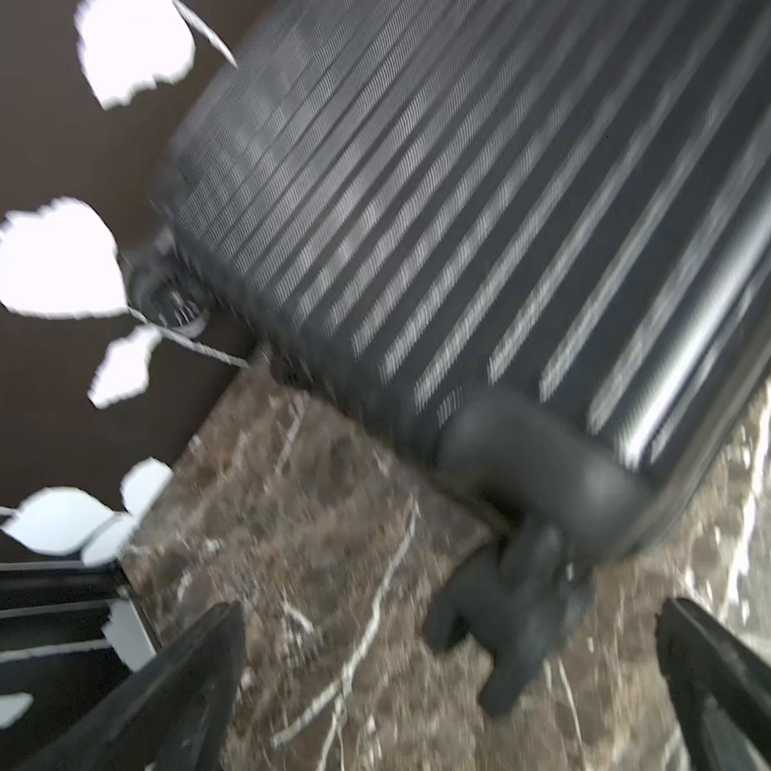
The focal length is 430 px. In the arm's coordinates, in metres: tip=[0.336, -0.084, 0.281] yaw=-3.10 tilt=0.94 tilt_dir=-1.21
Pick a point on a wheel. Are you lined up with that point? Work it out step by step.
Wheel: pixel (514, 621)
Going straight down, the gripper lands at: (525, 602)
Gap right in the image ≈ -0.004 m
Gap up in the image ≈ -0.006 m
Image right, in the arm's axes = (cos(yaw), sin(yaw)) = (cos(-3.10), sin(-3.10)) = (-0.999, -0.042)
Image up, in the arm's axes = (-sin(yaw), cos(yaw)) = (0.042, -0.999)
Move = gap right × image right + gap up × image up = -0.004 × (-0.999, -0.042) + (-0.006) × (0.042, -0.999) = (0.004, 0.006) m
Target = tip + move = (0.336, -0.084) + (0.004, 0.006) = (0.340, -0.078) m
Length of the move = √(0.004² + 0.006²) = 0.007 m
Lined up (within 0.02 m)? 0.007 < 0.02, so yes
